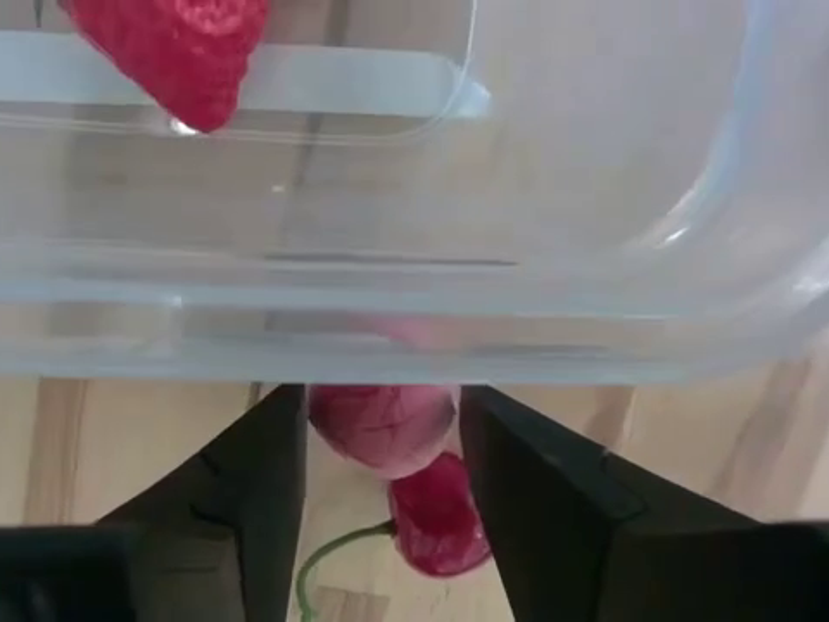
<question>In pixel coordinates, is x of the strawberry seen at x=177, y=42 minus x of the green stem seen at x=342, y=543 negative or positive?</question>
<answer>negative</answer>
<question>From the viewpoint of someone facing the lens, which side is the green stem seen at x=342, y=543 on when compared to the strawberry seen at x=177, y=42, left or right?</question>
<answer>left</answer>
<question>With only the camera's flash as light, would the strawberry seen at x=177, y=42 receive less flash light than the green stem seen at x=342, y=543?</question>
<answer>no</answer>
